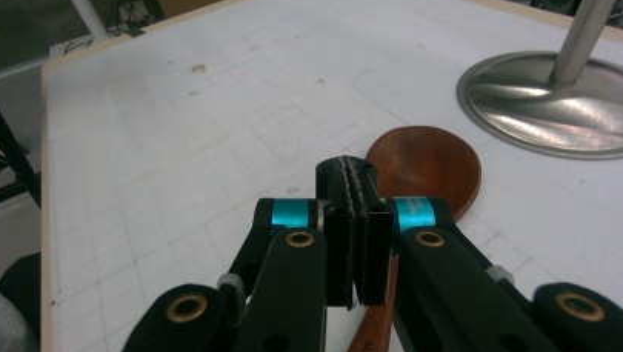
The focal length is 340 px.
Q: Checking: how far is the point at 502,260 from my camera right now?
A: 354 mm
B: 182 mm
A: B
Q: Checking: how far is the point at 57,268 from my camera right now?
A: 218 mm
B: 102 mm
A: A
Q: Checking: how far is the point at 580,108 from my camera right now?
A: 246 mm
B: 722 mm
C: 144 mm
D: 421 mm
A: A
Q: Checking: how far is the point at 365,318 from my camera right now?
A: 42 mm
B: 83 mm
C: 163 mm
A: C
